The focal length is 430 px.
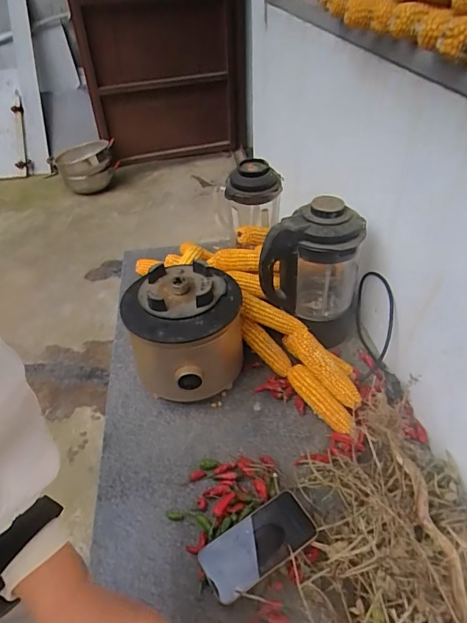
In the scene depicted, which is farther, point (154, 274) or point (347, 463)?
point (154, 274)

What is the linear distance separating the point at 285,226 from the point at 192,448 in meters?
0.417

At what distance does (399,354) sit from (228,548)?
446mm

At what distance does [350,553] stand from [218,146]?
2528mm

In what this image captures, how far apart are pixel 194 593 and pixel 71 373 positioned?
1.064 m

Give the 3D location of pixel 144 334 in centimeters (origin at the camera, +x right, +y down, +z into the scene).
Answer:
(-14.2, 3.7, 69.0)

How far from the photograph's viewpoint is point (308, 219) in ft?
2.490

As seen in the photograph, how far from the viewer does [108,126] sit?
2338 millimetres

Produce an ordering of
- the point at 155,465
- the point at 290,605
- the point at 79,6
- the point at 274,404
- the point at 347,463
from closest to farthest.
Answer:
the point at 290,605 → the point at 347,463 → the point at 155,465 → the point at 274,404 → the point at 79,6

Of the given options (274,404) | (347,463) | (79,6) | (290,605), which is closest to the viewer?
(290,605)

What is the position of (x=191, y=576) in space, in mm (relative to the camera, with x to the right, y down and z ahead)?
(-58, 360, 585)

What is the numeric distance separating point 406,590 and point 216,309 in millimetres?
462

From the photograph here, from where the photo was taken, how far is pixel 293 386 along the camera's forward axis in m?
0.794

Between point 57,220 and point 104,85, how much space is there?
0.705m

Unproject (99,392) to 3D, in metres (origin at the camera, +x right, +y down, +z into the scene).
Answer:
(-0.443, 0.270, 1.427)

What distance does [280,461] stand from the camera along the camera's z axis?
714 millimetres

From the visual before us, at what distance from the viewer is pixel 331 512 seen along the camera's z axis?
642 millimetres

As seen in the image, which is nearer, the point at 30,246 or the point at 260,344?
the point at 260,344

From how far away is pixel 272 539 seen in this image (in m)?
0.584

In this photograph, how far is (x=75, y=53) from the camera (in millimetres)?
2202

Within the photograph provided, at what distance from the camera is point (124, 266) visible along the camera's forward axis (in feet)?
3.752

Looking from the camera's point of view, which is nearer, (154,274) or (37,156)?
(154,274)

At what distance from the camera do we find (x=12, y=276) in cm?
203.2
